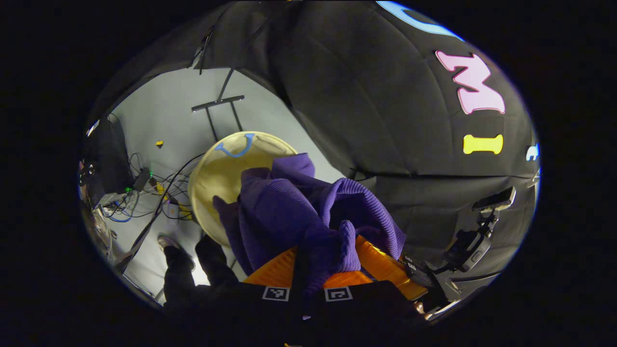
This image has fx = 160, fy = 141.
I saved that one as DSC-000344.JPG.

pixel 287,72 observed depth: 66.3 centimetres
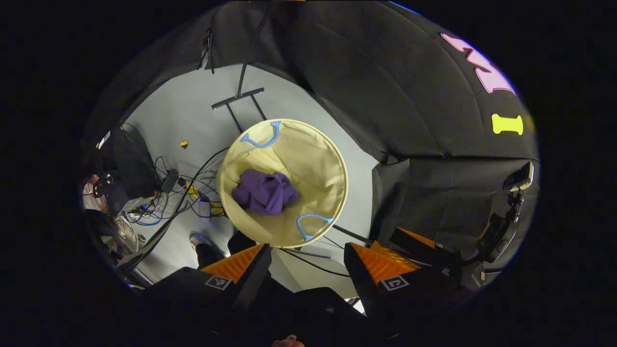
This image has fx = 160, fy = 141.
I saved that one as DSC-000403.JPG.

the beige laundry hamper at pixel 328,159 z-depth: 44.9 centimetres
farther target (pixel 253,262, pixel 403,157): Pixel 403,157
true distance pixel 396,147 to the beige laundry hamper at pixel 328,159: 70.2 centimetres
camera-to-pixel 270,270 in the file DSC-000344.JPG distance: 8.2 centimetres
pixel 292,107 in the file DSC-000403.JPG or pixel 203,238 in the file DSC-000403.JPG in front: Pixel 203,238 in the file DSC-000403.JPG
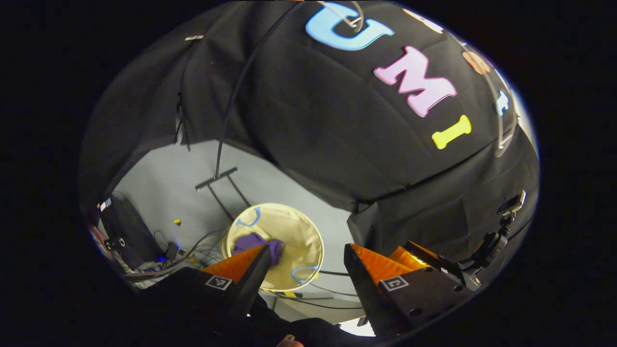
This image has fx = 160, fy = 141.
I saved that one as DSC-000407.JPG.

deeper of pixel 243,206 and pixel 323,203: Pixel 323,203
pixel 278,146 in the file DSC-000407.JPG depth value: 96.7 centimetres
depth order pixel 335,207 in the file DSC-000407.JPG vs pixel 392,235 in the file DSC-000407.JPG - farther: Pixel 335,207 in the file DSC-000407.JPG
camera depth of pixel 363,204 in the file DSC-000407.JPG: 121.0 centimetres
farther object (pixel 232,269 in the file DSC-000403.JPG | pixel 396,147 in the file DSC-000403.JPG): Pixel 396,147 in the file DSC-000403.JPG
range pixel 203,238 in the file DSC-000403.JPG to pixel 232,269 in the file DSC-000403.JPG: 70.9 centimetres
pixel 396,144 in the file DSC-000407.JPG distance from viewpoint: 67.6 centimetres
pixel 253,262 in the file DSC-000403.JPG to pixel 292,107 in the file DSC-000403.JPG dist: 93.4 centimetres
